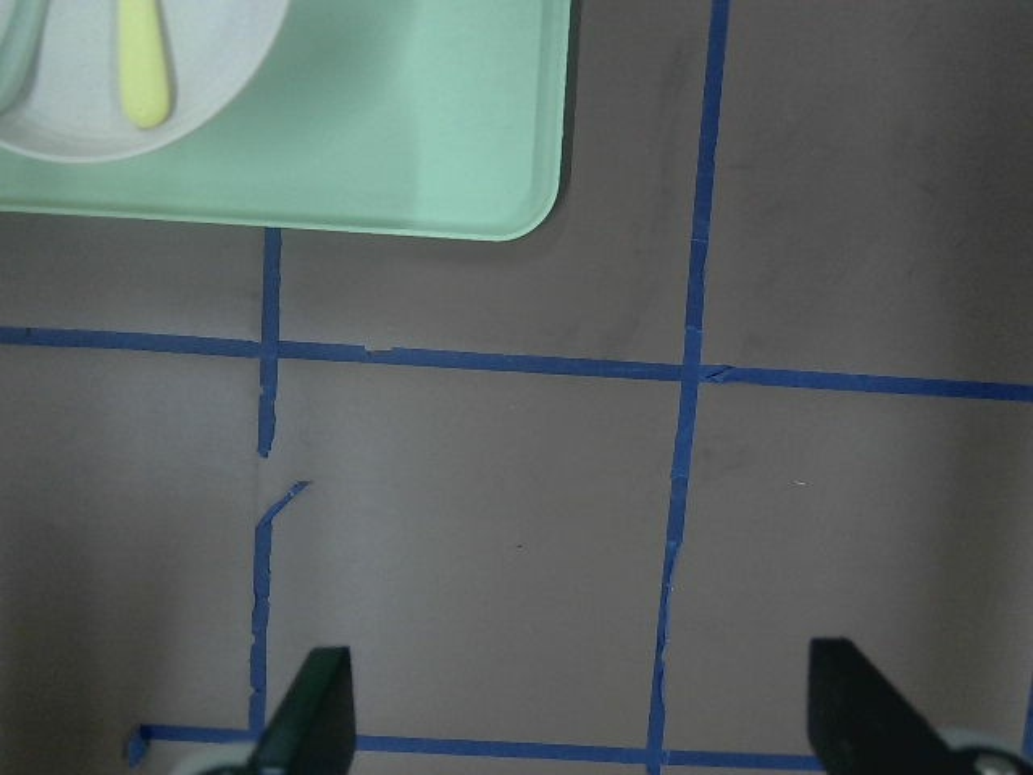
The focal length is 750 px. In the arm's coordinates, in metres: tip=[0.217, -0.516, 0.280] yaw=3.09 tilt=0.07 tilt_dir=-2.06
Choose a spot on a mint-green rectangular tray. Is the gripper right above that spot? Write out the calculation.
Mint-green rectangular tray: pixel (393, 117)
Spot straight below the gripper: (531, 470)
Error right in the picture ≈ -0.072 m
Error up in the picture ≈ 0.200 m
Picture right, in the arm's axes = (cos(yaw), sin(yaw)) = (cos(3.09), sin(3.09)) = (-0.999, 0.052)
Picture up, in the arm's axes = (-sin(yaw), cos(yaw)) = (-0.052, -0.999)
Move = error right * picture right + error up * picture up = -0.072 * (-0.999, 0.052) + 0.200 * (-0.052, -0.999) = (0.062, -0.204) m
Target = tip + move = (0.217, -0.516) + (0.062, -0.204) = (0.279, -0.720) m
Distance to move = sqrt(0.062^2 + (-0.204)^2) = 0.213 m
Lined up (within 0.02 m)? 0.213 >= 0.02, so no
